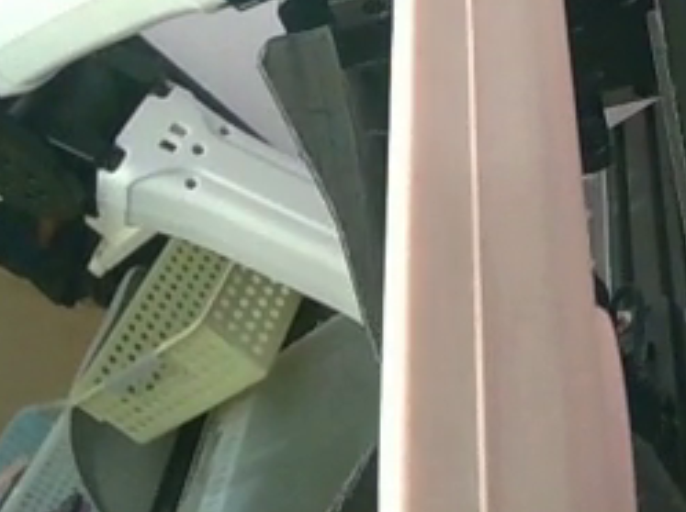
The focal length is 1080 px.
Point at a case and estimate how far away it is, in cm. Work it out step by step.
Position in the image: (483, 279)
Opposite edges: (384, 291), (593, 291)
Span in the image = 593 - 384 = 209 px
True span ~ 1.5 cm
Depth = focal length * true span / span in the image = 1080 * 1.5 / 209 = 7.8 cm
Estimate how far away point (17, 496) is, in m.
1.257
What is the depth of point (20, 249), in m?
1.645
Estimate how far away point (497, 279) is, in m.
0.079
